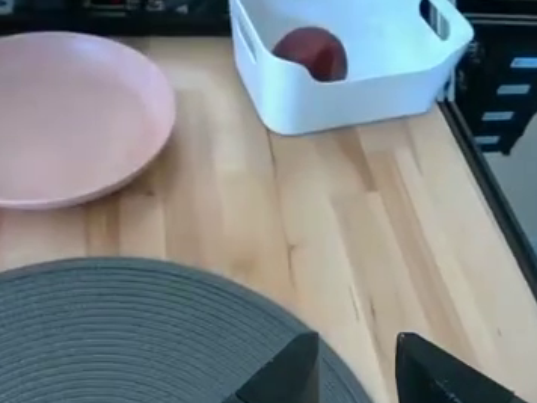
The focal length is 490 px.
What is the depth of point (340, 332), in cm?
34.3
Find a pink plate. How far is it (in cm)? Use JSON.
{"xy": [36, 118], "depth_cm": 40.7}
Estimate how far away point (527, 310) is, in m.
0.376
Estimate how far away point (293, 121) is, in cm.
42.3
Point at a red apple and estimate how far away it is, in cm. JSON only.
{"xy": [308, 46], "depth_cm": 42.0}
